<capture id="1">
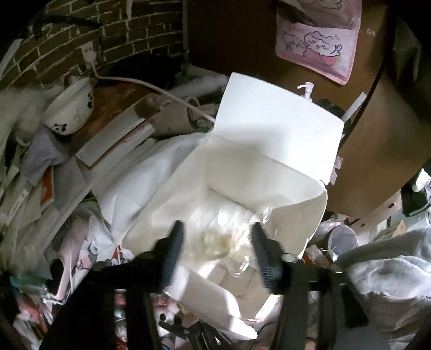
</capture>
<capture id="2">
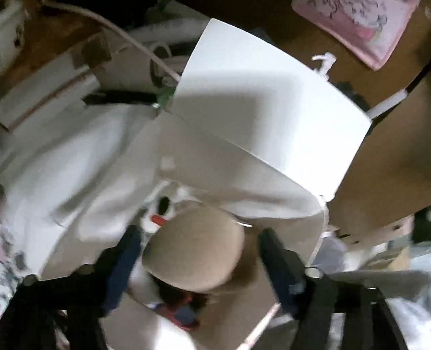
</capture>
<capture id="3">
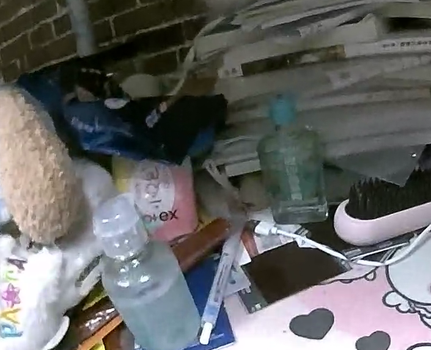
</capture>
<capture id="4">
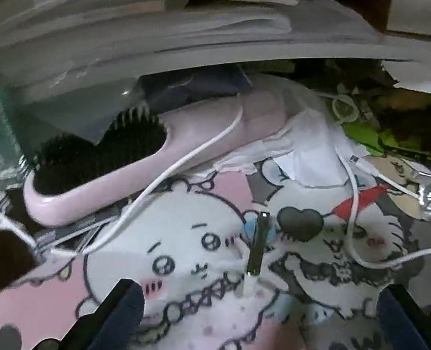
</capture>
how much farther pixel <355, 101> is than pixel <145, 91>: 6 cm
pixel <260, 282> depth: 16 cm
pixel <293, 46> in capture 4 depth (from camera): 19 cm
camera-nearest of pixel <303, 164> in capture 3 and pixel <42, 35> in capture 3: pixel <303, 164> in capture 3
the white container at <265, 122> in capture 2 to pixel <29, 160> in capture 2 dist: 22 cm
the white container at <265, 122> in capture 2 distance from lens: 13 cm
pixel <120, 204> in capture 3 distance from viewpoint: 20 cm
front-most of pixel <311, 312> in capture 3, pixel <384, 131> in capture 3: pixel <311, 312> in capture 3
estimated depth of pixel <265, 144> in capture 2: 14 cm
